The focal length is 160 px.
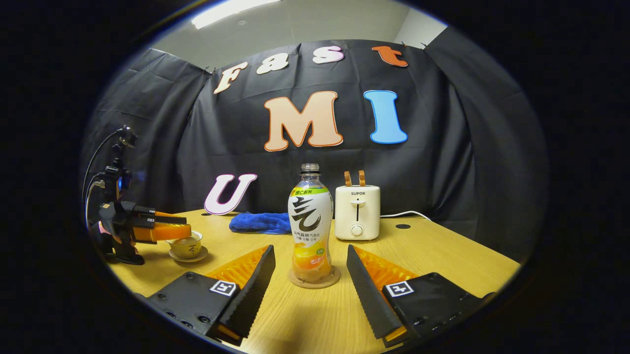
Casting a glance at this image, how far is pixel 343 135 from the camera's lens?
0.661m

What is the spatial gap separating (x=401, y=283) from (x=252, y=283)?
0.310 ft

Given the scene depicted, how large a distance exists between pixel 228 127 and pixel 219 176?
0.338 meters

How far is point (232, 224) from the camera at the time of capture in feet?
1.481

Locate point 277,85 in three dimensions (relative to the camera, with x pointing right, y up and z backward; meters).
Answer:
(-0.215, 0.610, -0.720)

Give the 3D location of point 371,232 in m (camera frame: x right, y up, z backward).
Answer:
(0.154, -0.163, -0.394)

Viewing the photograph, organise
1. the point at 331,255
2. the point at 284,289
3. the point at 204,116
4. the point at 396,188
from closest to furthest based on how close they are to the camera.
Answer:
the point at 284,289, the point at 331,255, the point at 396,188, the point at 204,116

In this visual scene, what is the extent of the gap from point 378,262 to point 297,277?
17.3 cm

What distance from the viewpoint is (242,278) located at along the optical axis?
81 millimetres

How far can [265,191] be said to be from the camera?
2.478 ft

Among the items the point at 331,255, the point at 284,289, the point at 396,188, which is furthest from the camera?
the point at 396,188

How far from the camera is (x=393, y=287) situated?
0.064 metres

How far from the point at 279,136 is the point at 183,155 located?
85.6cm

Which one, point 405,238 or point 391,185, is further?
point 391,185

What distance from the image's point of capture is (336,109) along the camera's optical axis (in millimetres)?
658

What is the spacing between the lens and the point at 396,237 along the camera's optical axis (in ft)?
1.330

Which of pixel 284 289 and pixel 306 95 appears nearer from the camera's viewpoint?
pixel 284 289

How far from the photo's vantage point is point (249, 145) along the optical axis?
0.759 metres

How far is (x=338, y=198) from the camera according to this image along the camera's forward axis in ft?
1.419

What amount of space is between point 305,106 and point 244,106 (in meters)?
0.387

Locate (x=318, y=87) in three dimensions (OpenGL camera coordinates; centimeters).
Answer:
(1.6, 54.1, -67.1)

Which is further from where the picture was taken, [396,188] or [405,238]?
[396,188]

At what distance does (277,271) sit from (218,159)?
0.825 m
